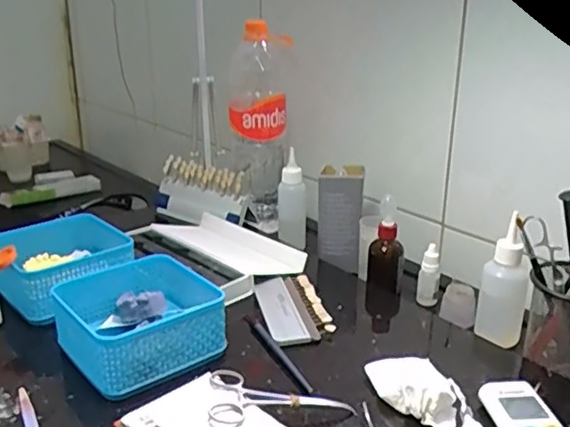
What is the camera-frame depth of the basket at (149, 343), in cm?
59.6
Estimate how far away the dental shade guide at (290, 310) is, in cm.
66.9
